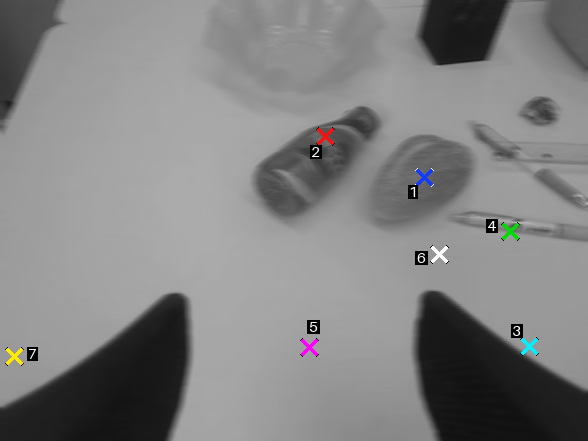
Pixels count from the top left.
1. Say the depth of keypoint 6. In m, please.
0.413 m
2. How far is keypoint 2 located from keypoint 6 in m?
0.151 m
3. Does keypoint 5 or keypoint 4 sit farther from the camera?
keypoint 4
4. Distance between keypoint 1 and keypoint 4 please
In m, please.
0.108 m
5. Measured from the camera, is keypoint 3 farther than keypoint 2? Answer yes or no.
no
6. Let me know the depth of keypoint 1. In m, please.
0.395 m
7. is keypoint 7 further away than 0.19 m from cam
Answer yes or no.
yes
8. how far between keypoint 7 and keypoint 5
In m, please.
0.231 m
